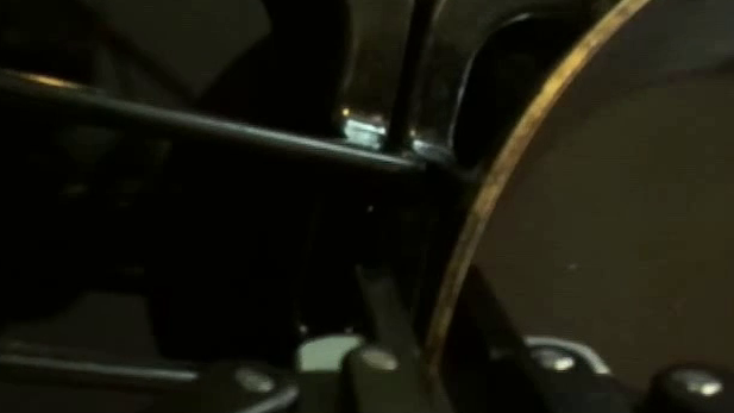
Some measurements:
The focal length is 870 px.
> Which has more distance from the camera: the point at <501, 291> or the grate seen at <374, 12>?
grate seen at <374, 12>
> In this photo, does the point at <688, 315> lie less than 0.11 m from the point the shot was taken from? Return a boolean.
False
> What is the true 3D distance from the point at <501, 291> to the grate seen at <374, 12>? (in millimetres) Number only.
74
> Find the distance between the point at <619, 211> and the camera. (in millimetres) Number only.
184
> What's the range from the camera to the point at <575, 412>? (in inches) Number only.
4.5
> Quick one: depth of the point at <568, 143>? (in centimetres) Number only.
17.6
